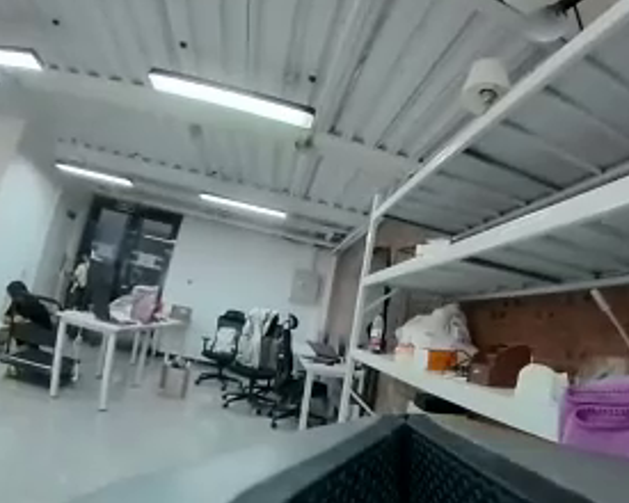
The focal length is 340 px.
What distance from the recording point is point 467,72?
2028mm

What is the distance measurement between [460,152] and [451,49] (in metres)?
1.202

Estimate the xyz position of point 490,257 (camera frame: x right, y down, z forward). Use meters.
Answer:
(0.580, 0.020, 1.041)

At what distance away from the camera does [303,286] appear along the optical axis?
585.2 centimetres

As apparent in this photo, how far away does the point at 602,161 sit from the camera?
97.5 centimetres

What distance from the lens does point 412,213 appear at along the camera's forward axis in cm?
200.2

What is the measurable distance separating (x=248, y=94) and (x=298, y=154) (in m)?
1.641

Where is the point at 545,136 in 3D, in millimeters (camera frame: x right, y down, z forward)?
(774, -408, 970)

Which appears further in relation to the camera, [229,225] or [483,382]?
[229,225]

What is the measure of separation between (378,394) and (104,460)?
2057 mm

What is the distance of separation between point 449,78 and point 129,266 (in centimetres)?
599.7

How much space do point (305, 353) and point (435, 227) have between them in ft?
7.966

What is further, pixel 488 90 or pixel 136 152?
pixel 136 152

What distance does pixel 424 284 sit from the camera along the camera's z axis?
5.645 feet

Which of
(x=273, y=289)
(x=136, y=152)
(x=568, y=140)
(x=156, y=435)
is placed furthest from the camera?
(x=273, y=289)

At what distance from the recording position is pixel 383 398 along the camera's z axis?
2586 millimetres

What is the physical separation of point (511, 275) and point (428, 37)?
5.320ft

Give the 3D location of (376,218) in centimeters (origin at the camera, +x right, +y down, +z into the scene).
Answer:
(37.3, -20.6, 208.5)

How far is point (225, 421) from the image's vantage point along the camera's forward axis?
3.401 m

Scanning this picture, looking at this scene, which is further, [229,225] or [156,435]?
[229,225]

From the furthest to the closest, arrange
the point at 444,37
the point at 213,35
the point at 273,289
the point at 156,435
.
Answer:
the point at 273,289 > the point at 156,435 > the point at 213,35 > the point at 444,37

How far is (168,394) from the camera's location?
393.9cm

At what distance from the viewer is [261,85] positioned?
278.8cm
